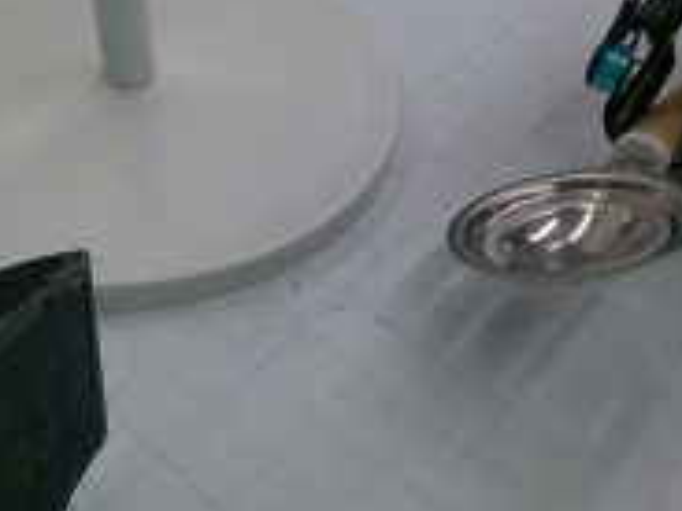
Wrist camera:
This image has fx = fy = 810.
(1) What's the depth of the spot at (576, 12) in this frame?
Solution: 39.6 centimetres.
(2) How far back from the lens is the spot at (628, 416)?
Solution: 24.0 centimetres.
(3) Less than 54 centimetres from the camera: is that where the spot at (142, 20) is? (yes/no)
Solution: Yes.
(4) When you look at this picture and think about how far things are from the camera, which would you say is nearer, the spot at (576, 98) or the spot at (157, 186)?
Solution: The spot at (157, 186).
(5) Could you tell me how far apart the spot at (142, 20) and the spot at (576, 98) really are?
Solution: 18.4 centimetres.
